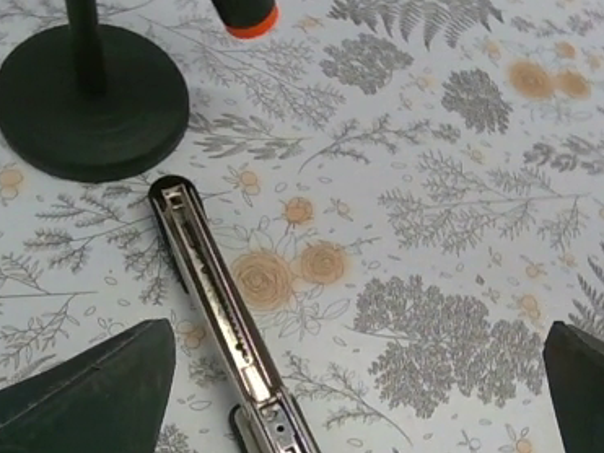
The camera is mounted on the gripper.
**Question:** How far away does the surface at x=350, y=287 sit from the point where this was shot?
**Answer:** approx. 15.6 inches

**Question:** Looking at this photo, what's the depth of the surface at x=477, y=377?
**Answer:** approx. 15.0 inches

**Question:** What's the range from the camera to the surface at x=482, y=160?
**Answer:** approx. 18.2 inches

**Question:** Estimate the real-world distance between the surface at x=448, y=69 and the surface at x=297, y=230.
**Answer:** approx. 7.7 inches

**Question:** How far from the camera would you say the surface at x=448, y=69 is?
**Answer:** approx. 19.6 inches

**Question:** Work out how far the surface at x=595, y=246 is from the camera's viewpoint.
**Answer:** approx. 17.5 inches

